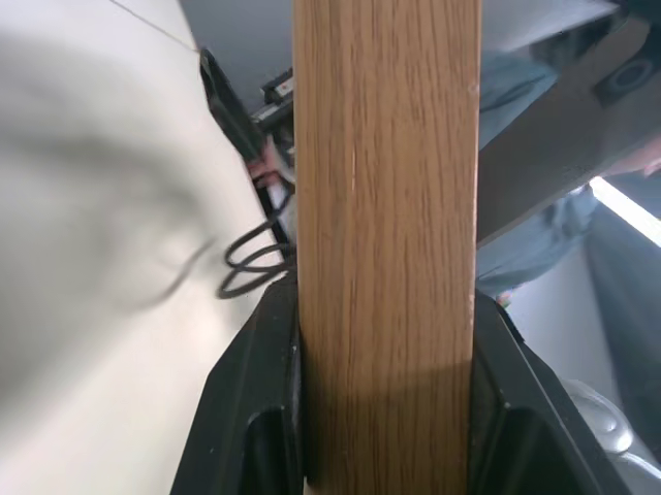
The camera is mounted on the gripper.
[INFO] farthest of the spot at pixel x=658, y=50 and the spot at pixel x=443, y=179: the spot at pixel x=658, y=50
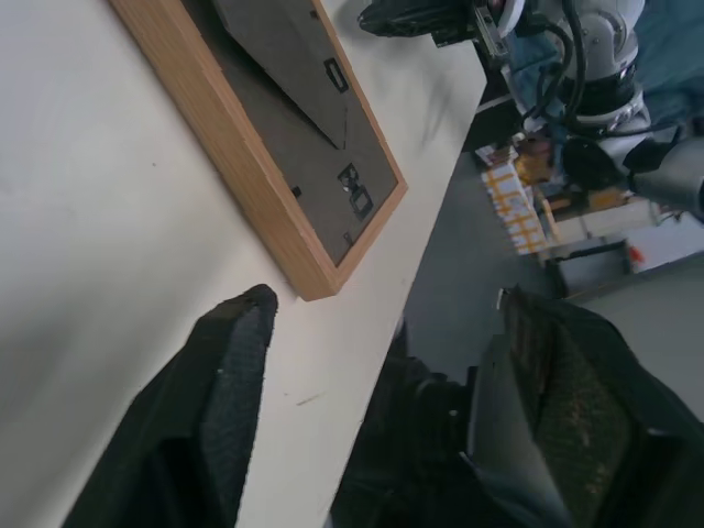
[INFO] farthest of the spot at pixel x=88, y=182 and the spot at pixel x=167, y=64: the spot at pixel x=167, y=64
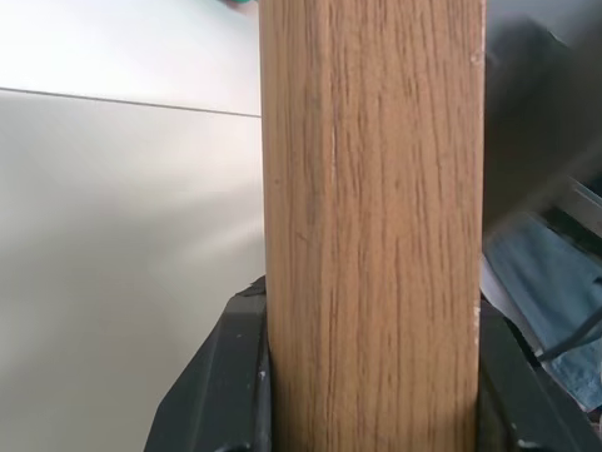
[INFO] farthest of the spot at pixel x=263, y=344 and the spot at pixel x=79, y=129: the spot at pixel x=79, y=129
